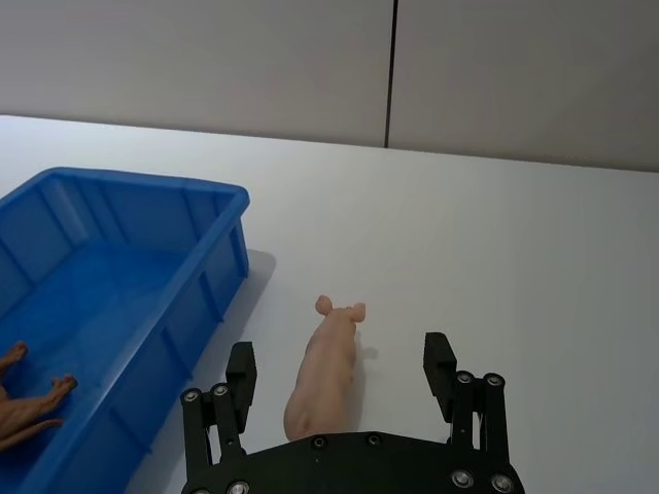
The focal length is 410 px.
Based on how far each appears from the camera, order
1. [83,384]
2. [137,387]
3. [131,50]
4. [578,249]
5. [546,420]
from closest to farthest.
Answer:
[137,387] → [546,420] → [83,384] → [578,249] → [131,50]

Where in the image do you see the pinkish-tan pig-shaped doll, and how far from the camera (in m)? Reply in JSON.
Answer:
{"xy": [321, 386], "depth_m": 0.199}

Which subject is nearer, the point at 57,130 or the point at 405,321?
the point at 405,321

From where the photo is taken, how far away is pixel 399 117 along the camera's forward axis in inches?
18.29

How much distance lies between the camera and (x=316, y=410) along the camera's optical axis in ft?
0.62

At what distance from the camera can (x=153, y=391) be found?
216mm

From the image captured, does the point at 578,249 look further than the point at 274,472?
Yes

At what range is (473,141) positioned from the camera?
1.507 ft

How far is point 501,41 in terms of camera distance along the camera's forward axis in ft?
1.28

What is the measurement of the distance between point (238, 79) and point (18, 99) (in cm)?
35.0

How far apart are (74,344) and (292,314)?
151 mm

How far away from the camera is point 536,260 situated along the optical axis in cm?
32.4

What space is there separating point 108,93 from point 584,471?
0.63 meters

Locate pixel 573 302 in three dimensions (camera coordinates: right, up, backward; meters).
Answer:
(0.176, -0.039, -0.289)

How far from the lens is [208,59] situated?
0.48 meters

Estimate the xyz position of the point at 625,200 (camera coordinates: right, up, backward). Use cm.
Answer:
(28.1, 4.5, -38.0)

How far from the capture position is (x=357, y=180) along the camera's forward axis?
16.83 inches

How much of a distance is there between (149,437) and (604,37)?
48.1 cm
